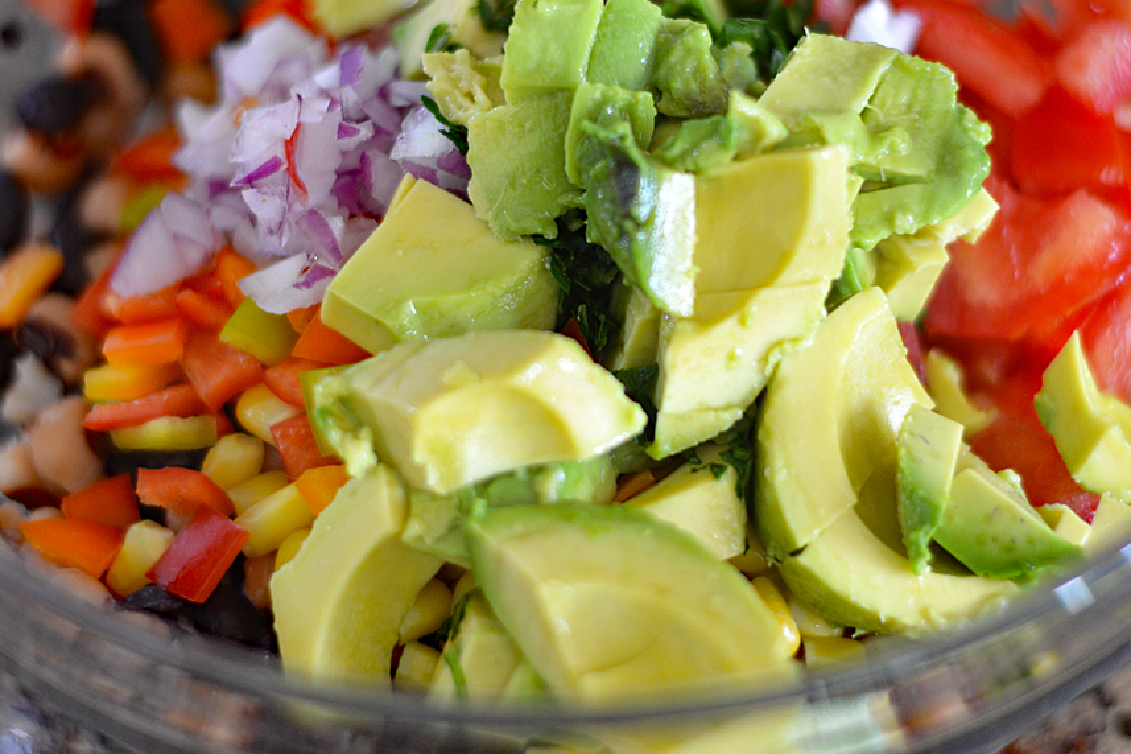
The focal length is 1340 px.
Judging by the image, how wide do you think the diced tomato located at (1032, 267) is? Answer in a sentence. To fit around the diced tomato located at (1032, 267), the fingers should spread 2.1 cm.
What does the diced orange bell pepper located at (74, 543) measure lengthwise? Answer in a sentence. The length of the diced orange bell pepper located at (74, 543) is about 1.3 cm.
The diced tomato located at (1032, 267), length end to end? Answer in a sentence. The length of the diced tomato located at (1032, 267) is about 3.2 cm.
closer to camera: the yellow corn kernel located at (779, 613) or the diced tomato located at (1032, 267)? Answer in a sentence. Checking the yellow corn kernel located at (779, 613) against the diced tomato located at (1032, 267), the one with less depth is the yellow corn kernel.
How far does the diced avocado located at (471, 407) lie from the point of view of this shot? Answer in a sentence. The diced avocado located at (471, 407) is at a depth of 14.7 cm.
